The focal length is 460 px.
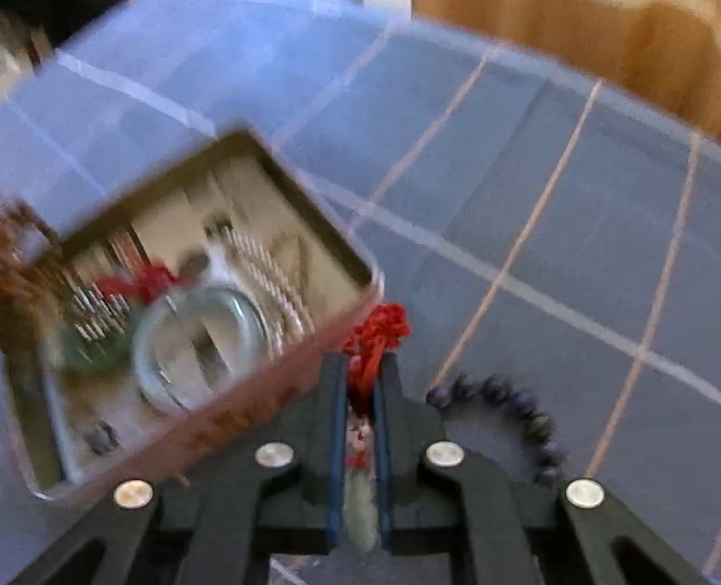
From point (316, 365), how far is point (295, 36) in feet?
1.03

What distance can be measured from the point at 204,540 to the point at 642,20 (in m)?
0.72

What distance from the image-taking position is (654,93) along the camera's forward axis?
562 millimetres

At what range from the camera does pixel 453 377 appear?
217 millimetres

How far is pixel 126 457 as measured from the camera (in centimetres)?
17.1

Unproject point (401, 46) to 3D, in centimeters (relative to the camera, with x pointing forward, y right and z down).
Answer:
(33.9, 3.5, -20.5)

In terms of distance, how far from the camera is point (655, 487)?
0.17 metres

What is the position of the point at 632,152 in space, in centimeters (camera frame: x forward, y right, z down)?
(26.5, 19.0, -9.3)

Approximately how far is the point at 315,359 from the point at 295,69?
260mm

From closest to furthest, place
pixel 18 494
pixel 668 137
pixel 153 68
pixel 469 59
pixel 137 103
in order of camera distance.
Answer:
pixel 18 494, pixel 668 137, pixel 469 59, pixel 137 103, pixel 153 68

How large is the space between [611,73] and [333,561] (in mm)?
693

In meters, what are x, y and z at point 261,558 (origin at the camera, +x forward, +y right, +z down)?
(0.059, -0.015, 0.041)

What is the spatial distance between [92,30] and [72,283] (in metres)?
0.45

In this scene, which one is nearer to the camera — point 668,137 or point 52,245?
point 52,245

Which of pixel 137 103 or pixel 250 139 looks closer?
pixel 250 139

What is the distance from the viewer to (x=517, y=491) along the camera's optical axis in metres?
0.07

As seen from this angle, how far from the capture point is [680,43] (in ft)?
1.54

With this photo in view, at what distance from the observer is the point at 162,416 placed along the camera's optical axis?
219 mm

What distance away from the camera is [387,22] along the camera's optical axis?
1.176 feet

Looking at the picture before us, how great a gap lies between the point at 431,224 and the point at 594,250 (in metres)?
0.10

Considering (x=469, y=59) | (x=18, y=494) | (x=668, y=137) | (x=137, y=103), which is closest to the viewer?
(x=18, y=494)

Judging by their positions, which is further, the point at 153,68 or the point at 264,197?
the point at 153,68

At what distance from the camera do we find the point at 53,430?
21.3 cm
